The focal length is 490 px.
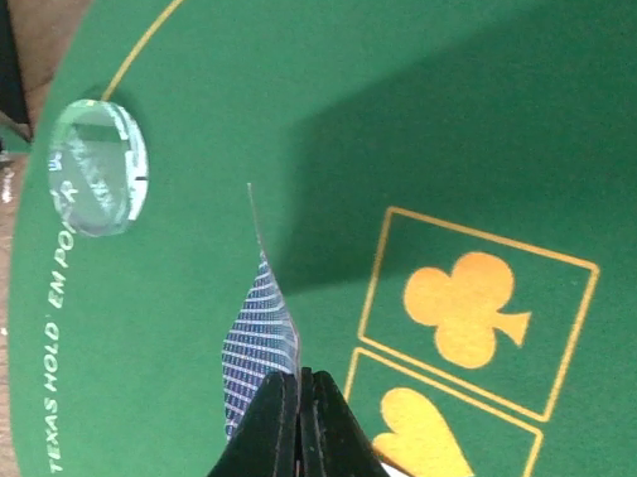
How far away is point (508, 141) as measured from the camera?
126mm

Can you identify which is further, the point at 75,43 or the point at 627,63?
the point at 75,43

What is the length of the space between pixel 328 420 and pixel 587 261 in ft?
0.265

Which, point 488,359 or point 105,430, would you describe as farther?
point 105,430

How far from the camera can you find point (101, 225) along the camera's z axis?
21.2 centimetres

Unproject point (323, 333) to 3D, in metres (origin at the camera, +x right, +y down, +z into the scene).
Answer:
(0.001, 0.031, 0.163)

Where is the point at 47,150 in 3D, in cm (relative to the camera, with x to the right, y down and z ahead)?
(-13.7, -4.4, 23.9)

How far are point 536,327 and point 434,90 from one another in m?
0.067

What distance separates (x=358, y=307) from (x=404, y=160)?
0.154ft

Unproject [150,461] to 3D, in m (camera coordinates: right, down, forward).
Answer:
(-0.075, 0.100, 0.219)

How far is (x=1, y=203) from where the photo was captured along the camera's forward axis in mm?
274

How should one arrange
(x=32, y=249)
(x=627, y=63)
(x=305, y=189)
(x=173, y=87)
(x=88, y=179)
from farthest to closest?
(x=32, y=249) → (x=88, y=179) → (x=173, y=87) → (x=305, y=189) → (x=627, y=63)

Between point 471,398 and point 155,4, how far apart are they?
0.180 metres

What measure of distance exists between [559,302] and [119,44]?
7.49 inches

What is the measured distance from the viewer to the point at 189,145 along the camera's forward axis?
0.185 meters

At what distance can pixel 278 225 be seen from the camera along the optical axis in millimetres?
168

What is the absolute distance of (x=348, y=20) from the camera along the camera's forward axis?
145 millimetres

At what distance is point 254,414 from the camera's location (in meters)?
0.075

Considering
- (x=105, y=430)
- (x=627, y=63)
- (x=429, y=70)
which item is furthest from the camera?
(x=105, y=430)

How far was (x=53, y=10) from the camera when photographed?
0.746 ft

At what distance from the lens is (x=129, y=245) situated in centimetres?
21.1

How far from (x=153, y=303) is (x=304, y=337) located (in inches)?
3.02

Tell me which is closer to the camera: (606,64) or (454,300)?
(606,64)
